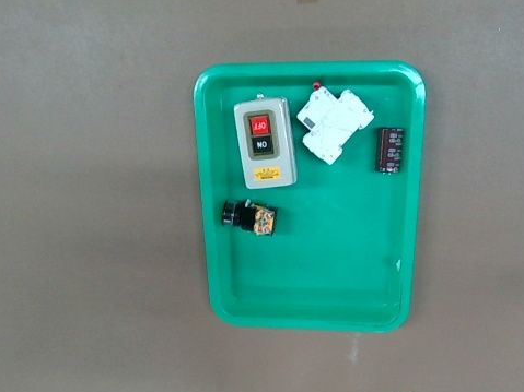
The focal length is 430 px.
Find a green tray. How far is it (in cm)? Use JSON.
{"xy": [334, 269], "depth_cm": 56.6}
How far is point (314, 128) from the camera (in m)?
0.48
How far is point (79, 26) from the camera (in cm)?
50.3
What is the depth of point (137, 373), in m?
0.66
